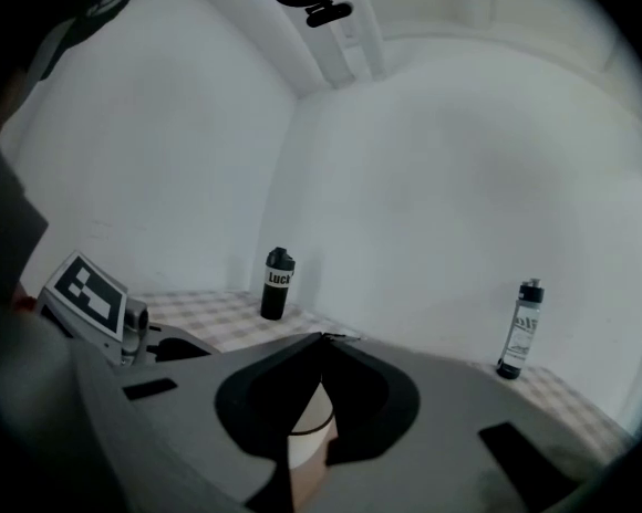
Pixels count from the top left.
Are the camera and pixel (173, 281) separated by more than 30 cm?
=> Yes
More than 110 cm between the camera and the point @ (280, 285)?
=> No
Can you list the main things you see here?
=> Two bottles, a checkered cloth, a black-and-white marker, gripper parts, white walls
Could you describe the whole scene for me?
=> A gripper with grey and black parts reaches over a surface covered in a checkered cloth, in a corner between plain white walls. Two drink containers stand on the cloth, set well apart. A square black-and-white marker is mounted on the equipment at the left.
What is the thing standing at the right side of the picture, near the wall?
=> A clear bottle with a dark lid
